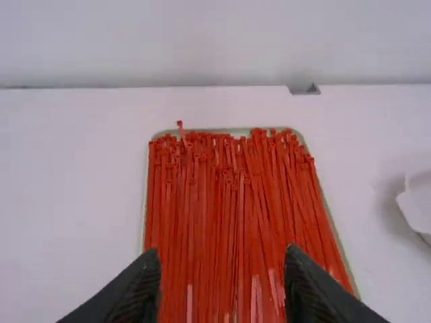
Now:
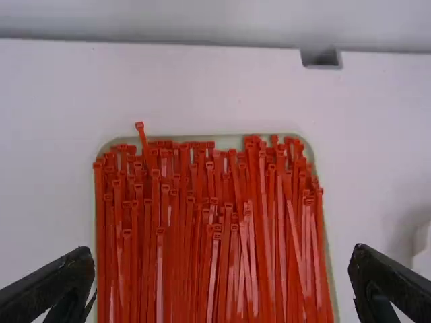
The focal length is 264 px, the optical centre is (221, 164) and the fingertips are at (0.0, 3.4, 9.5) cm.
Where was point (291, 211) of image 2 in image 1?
[290, 174]
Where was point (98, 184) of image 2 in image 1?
[151, 152]
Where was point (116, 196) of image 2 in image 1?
[163, 160]
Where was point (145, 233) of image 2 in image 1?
[182, 184]
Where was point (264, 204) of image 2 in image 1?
[269, 168]
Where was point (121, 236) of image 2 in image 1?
[165, 184]
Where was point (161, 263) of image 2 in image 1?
[193, 201]
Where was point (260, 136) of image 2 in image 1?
[262, 129]
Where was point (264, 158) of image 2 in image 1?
[266, 141]
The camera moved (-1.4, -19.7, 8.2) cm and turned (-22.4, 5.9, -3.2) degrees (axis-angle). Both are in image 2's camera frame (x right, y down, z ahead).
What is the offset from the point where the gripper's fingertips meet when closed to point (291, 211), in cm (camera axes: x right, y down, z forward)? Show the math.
Same point in image 1: (290, 174)
Lens distortion: small
With the camera's turn undone = (290, 174) rotated by (22.4, -5.9, 3.2) degrees = (267, 71)
Shift in y = 71 − 211 = -140 px
Pixels from centre = 71 − 164 = -93 px
Depth = (focal length × move down − pixels from centre × move ahead) ÷ shift = (264 × (-19.7) − (-93) × 8.2) ÷ (-140) = (-5200.8 − (-762.6)) ÷ (-140) = -4438.2 ÷ (-140) = 31.7 cm
Right of the camera = (x − centre x) × depth ÷ focal length = (291 − 221) × 31.7 ÷ 264 = 8.4 cm
Down from the camera = (y − centre y) × depth ÷ focal length = (211 − 164) × 31.7 ÷ 264 = 5.6 cm
From the fingertips = (right, down, depth) − fingertips = (8.4, 5.6, 31.7) − (0.0, 3.4, 9.5) = (8.4, 2.2, 22.2) cm
Is that point where the fingertips would close? no
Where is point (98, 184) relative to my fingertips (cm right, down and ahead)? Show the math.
Same point in image 1: (151, 152)
Lens distortion: small
With the camera's turn undone = (151, 152) rotated by (22.4, -5.9, 3.2) degrees = (115, 33)
Shift in y = 33 − 184 = -151 px
Pixels from centre = 33 − 164 = -131 px
Depth = (focal length × move down − pixels from centre × move ahead) ÷ shift = (264 × (-19.7) − (-131) × 8.2) ÷ (-151) = (-5200.8 − (-1074.2)) ÷ (-151) = -4126.6 ÷ (-151) = 27.3 cm
Right of the camera = (x − centre x) × depth ÷ focal length = (98 − 221) × 27.3 ÷ 264 = -12.7 cm
Down from the camera = (y − centre y) × depth ÷ focal length = (184 − 164) × 27.3 ÷ 264 = 2.1 cm
From the fingertips = (right, down, depth) − fingertips = (-12.7, 2.1, 27.3) − (0.0, 3.4, 9.5) = (-12.7, -1.3, 17.8) cm
Is that point where the fingertips would close? no
